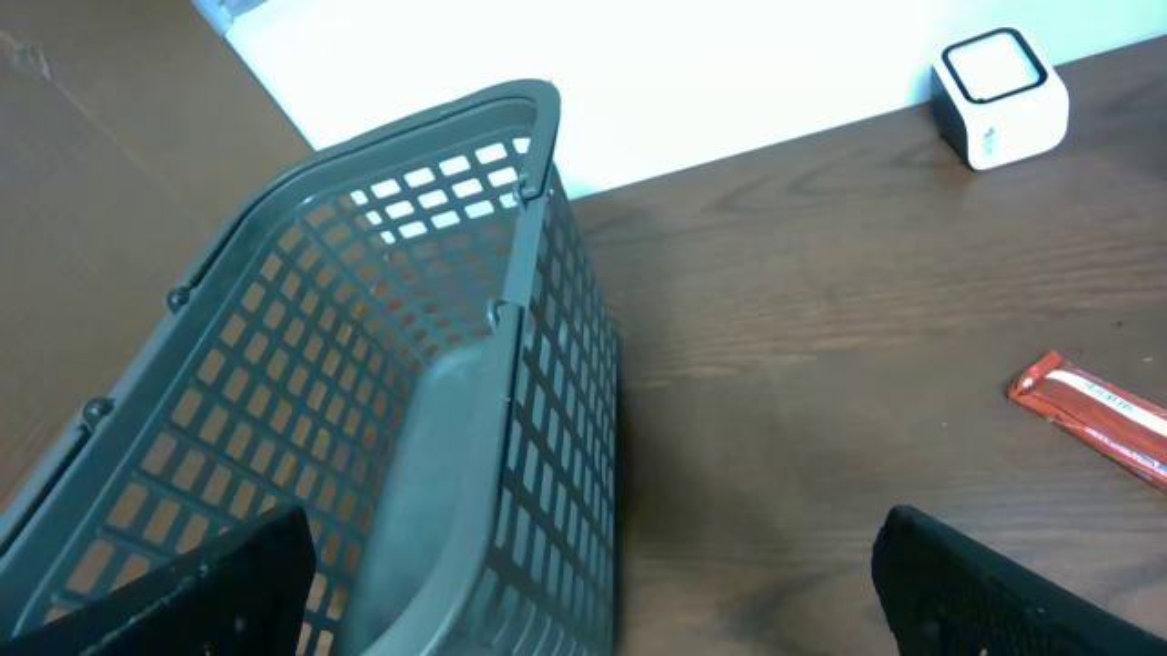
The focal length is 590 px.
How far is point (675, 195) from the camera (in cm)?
75.4
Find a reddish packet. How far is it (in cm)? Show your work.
Pixel: (1104, 416)
Edge pixels: (1086, 442), (1118, 388)
Apparent span = √((1118 − 1086)² + (442 − 388)²) = 63 px
Real span ≈ 4.1 cm
Distance = focal length × real span ÷ apparent span = 590 × 4.1 ÷ 63 = 38.4 cm
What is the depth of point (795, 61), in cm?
67.3
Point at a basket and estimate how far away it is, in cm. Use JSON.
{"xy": [383, 347], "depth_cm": 63.2}
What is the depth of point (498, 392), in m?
0.245
